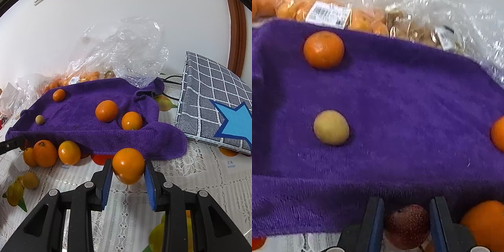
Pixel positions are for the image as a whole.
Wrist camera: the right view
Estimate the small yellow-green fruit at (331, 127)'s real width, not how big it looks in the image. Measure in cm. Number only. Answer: 2.4
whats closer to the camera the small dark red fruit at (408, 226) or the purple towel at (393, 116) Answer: small dark red fruit
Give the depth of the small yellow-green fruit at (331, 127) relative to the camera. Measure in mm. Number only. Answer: 172
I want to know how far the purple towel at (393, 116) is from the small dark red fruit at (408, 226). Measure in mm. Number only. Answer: 128
